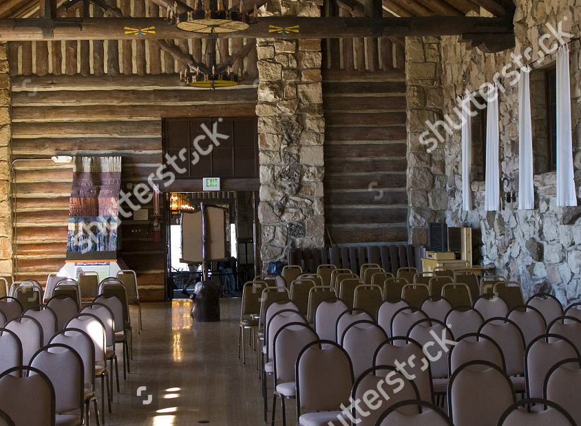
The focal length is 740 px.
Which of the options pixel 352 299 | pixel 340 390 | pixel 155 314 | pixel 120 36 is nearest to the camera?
pixel 340 390

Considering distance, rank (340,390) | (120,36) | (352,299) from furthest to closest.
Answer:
(120,36) > (352,299) > (340,390)

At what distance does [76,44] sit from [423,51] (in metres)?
8.09

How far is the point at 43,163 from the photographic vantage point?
17.3 meters

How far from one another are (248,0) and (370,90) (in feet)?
17.9

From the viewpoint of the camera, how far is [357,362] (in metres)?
6.00

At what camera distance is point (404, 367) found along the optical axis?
5134mm

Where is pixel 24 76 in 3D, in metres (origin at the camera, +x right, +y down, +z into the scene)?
(-6.23, -3.19, 17.21)

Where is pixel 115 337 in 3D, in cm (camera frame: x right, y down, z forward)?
(-206, 147, 870)

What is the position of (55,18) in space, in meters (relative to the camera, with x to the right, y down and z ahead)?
(-3.88, -3.20, 12.14)

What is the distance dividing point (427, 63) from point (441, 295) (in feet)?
31.2

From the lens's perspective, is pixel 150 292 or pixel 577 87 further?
pixel 150 292

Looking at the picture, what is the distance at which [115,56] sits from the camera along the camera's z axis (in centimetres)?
1736

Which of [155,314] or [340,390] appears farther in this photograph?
[155,314]

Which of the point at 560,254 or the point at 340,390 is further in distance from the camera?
the point at 560,254

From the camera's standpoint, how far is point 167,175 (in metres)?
17.5

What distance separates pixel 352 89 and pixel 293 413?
11.5 metres

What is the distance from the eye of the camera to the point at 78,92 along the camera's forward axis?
1739 centimetres

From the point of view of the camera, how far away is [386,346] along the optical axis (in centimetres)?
542

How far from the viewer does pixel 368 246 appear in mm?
16985

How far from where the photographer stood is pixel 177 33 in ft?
41.6

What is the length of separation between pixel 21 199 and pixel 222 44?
19.7 feet

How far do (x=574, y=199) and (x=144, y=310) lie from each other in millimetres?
9325
